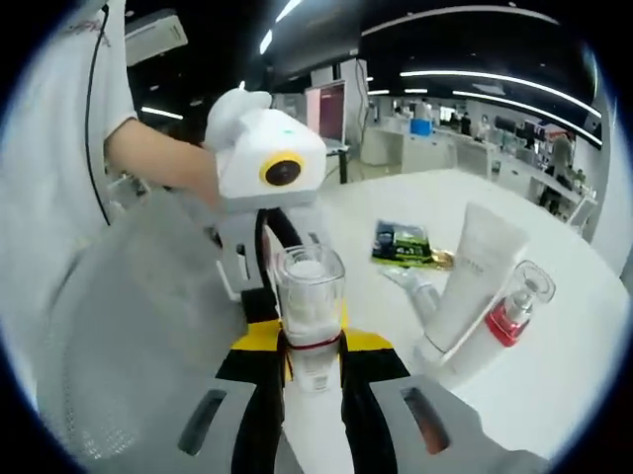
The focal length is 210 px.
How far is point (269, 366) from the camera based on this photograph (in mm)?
72

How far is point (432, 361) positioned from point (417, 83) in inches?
219.17

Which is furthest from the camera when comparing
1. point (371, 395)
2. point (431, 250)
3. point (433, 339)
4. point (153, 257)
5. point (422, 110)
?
point (422, 110)

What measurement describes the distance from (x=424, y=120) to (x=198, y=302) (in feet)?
10.939

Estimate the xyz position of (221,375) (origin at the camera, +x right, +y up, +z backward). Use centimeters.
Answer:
(-3.5, -5.2, -6.1)

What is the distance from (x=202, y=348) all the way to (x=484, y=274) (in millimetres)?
330

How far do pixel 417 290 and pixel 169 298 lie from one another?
42.0 cm

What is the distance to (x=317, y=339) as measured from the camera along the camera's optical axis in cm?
9.3

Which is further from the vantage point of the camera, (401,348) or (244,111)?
(401,348)

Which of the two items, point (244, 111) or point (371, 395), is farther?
point (244, 111)

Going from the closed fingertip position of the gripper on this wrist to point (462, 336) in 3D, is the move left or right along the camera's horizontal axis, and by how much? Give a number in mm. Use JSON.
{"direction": "right", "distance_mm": 131}

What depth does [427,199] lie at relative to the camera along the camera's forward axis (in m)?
0.581

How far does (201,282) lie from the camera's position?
34.4 centimetres

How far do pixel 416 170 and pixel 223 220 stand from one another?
117.71 inches

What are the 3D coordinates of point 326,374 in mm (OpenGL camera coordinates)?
(8, -81, -106)

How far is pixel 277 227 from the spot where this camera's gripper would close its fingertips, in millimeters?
85

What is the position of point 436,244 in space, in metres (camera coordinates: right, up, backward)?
(0.262, -0.013, -0.390)

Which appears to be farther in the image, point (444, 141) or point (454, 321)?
point (444, 141)

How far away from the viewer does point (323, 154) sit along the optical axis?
12.5 cm

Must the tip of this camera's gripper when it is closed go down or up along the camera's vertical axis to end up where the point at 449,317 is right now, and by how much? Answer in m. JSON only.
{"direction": "down", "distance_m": 0.020}

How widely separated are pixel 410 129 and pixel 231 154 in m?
3.304

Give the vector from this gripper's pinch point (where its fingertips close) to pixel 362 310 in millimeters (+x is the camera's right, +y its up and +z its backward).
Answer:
(58, -47, -151)

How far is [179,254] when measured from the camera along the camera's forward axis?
420 mm

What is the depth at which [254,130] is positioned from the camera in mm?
105

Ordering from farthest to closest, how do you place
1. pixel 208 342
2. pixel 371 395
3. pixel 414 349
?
pixel 208 342 → pixel 414 349 → pixel 371 395

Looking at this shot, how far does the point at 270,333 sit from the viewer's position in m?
0.102

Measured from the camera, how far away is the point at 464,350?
12.9cm
